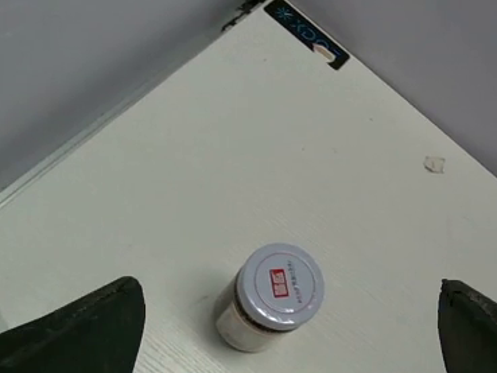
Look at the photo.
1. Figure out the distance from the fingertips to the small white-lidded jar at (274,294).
Around 21.8 cm
